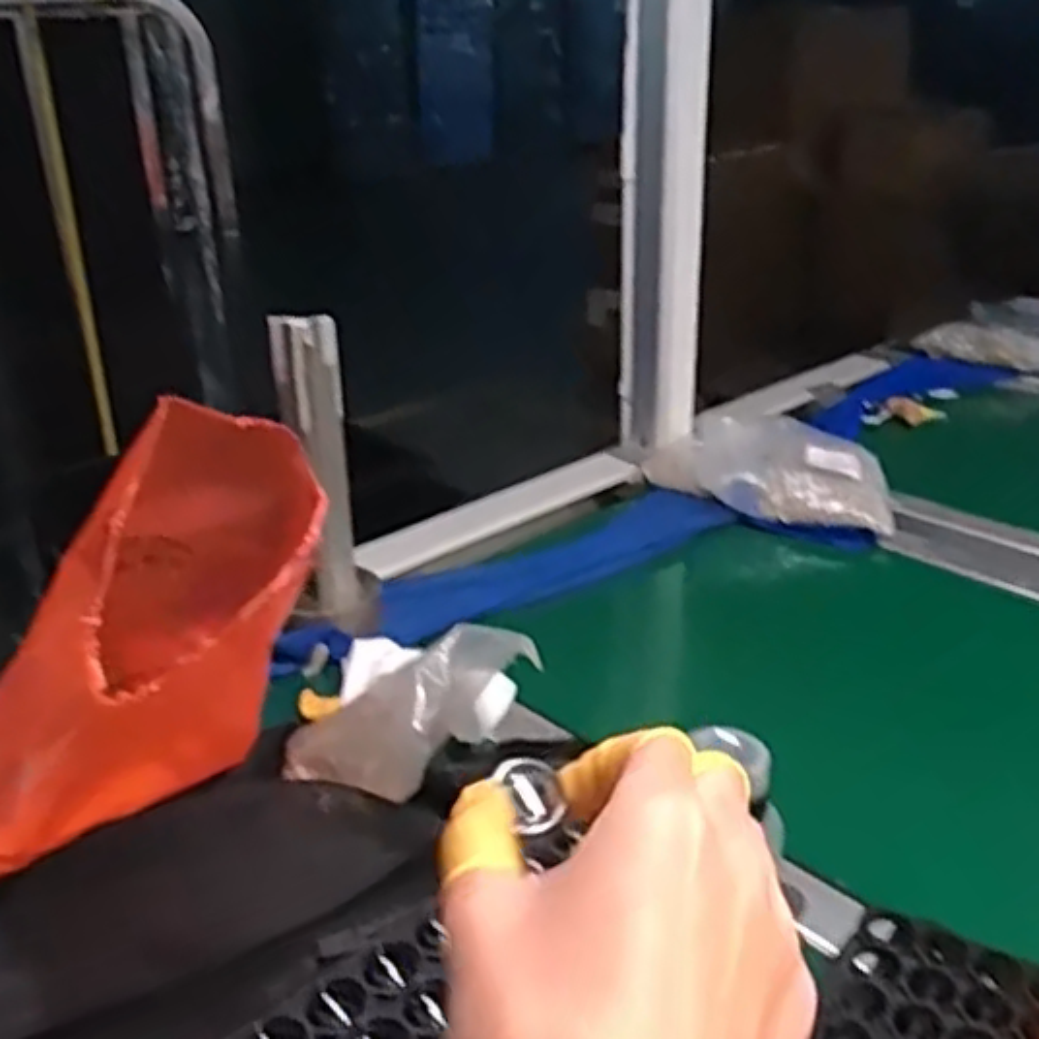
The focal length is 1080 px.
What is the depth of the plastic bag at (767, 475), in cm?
109.4
